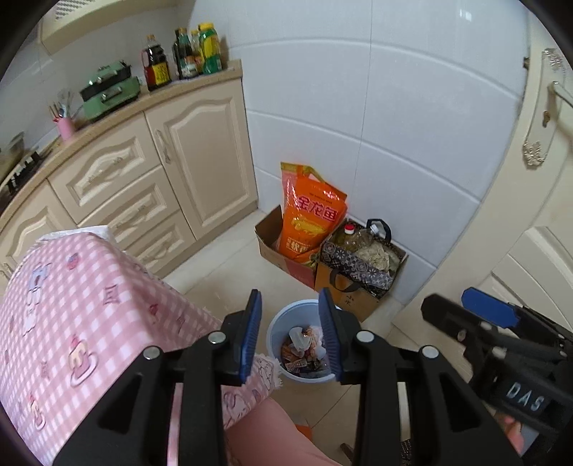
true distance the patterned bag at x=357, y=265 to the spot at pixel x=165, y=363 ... 66.2 cm
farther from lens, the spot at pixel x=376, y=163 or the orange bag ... The orange bag
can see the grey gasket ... False
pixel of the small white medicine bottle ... Not in frame
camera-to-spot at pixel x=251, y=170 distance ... 106.2 cm
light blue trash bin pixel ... x=277, y=324
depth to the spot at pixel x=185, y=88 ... 57.9 cm
